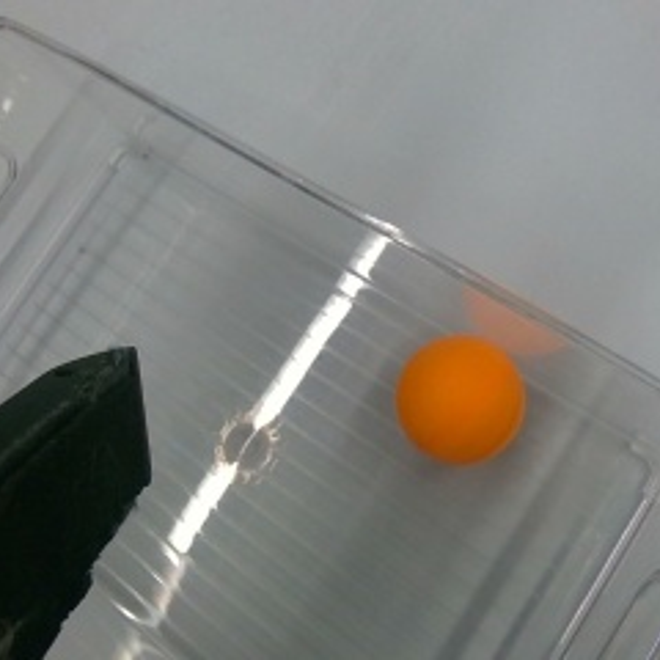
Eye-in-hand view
Verify: width of the orange ball @ (460, 383) > 6.6 centimeters? Answer yes or no.
No
what depth is the orange ball @ (460, 383) at
17.8 centimeters
